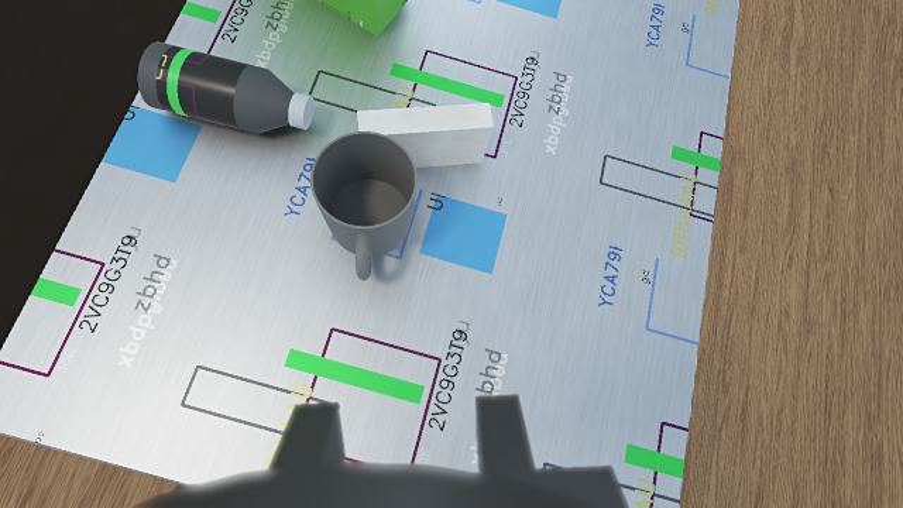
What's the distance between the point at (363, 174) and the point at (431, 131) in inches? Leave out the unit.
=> 3.1
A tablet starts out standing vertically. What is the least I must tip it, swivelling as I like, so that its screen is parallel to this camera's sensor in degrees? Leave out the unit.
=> 73
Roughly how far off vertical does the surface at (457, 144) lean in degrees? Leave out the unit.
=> 0
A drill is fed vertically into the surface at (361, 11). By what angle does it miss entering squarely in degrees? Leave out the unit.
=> 90
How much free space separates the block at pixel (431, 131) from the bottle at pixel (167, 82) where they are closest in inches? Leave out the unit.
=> 1.9
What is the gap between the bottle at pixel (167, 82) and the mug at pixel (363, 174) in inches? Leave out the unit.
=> 2.2
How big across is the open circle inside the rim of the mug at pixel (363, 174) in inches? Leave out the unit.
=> 3.0
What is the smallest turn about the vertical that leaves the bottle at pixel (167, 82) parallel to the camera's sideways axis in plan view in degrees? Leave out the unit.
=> 12
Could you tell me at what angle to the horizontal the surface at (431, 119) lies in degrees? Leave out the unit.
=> 0
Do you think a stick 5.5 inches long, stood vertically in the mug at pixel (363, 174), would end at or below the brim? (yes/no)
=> no
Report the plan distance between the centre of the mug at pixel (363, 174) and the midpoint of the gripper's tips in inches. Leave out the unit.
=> 6.7
